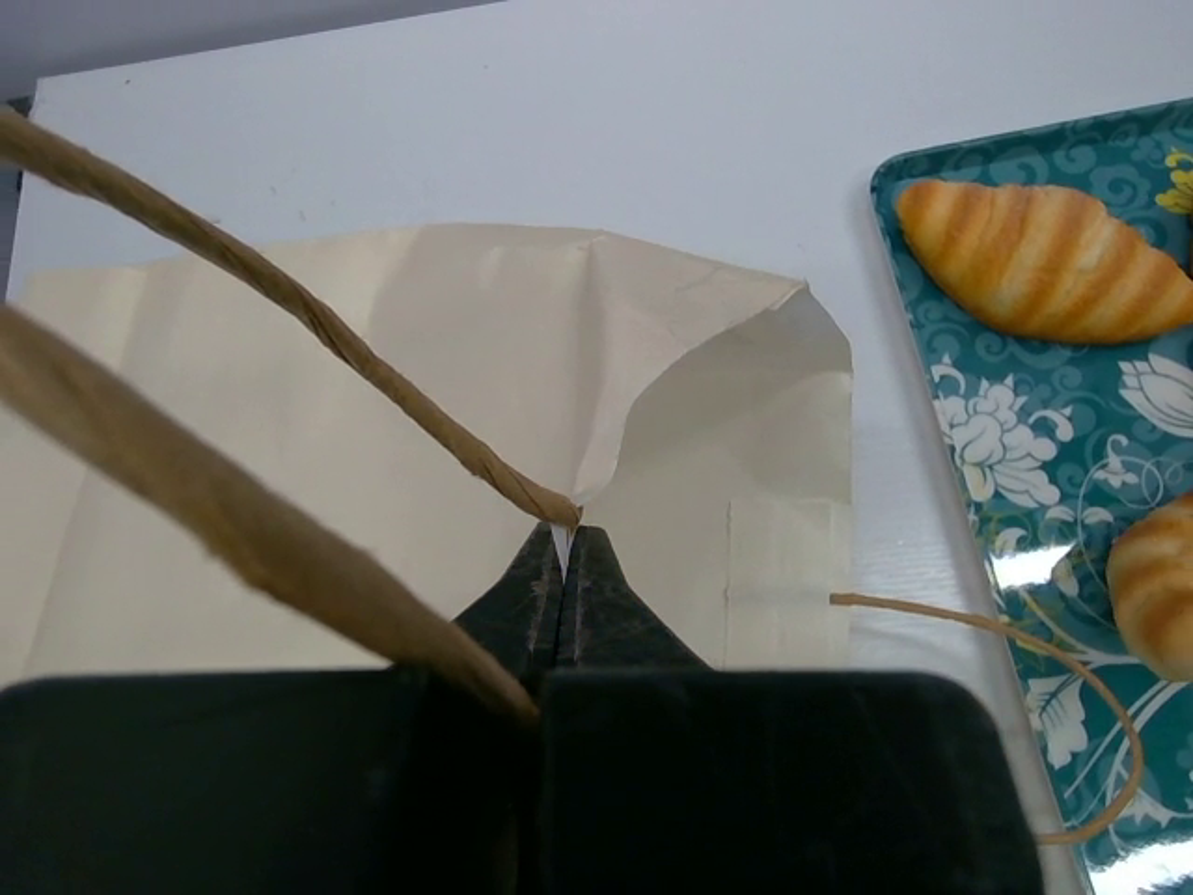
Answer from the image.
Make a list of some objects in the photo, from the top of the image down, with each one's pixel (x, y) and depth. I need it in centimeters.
croissant bread: [1054, 263], 32.3 cm
teal floral tray: [1055, 450], 34.1 cm
croissant bread: [1149, 569], 27.6 cm

